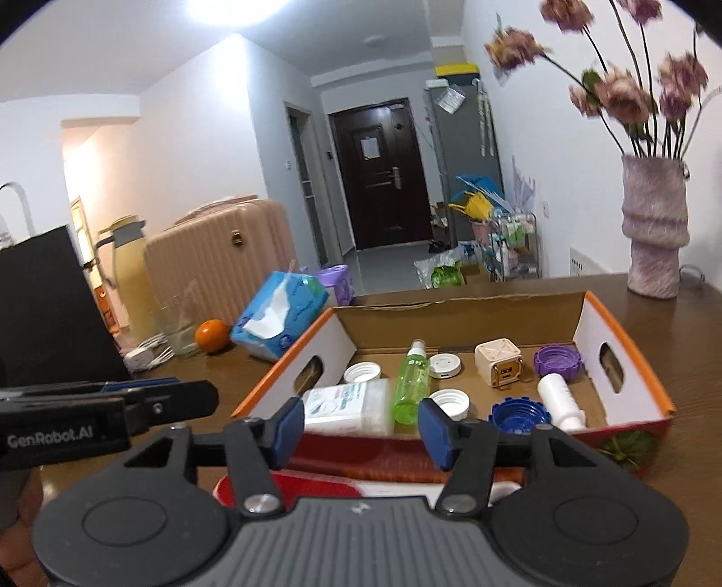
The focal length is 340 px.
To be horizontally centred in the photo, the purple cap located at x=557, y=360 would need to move left.
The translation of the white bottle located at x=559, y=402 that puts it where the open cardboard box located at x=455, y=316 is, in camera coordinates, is 5.6 centimeters to the left, 7.6 centimeters up and 14.8 centimeters forward.
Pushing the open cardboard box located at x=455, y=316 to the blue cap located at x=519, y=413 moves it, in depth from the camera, closer
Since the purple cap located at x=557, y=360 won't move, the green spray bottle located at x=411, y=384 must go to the right in the image to meet it.
